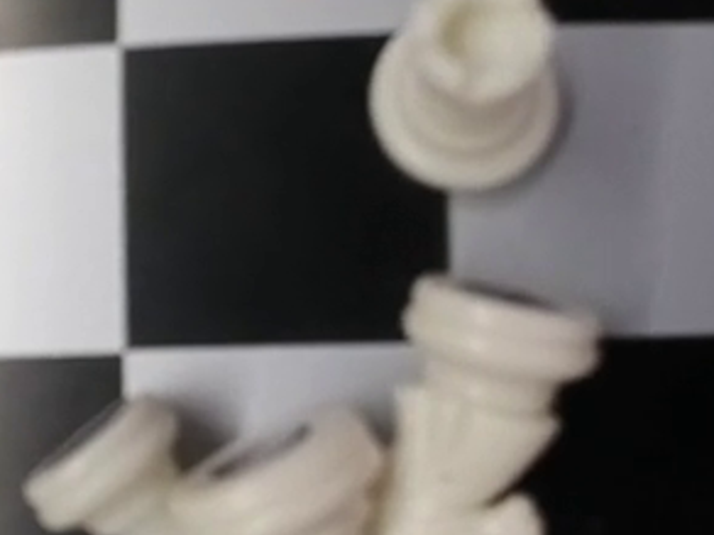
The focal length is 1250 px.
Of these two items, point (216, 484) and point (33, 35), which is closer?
point (216, 484)

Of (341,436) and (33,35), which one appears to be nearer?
(341,436)

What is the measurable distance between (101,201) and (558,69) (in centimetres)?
4.8

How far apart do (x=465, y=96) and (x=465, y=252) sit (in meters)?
0.028

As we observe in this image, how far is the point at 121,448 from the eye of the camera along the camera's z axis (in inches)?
4.28

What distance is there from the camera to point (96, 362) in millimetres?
124

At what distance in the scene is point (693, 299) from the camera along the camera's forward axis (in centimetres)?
12.1

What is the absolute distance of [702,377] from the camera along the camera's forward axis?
0.120m

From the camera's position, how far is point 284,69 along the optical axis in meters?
0.126

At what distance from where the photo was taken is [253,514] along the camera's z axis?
10.3cm

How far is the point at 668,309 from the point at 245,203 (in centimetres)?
4.3

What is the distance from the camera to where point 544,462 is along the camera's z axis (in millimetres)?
120

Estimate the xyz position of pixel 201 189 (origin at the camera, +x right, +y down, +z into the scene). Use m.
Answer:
(-0.016, -0.008, 0.125)

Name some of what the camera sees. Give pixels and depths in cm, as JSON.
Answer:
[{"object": "rook", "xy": [468, 79], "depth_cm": 9.7}]

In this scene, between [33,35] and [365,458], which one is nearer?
[365,458]

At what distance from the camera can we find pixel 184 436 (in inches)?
4.83

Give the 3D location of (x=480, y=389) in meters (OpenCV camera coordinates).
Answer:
(0.011, 0.011, 0.108)
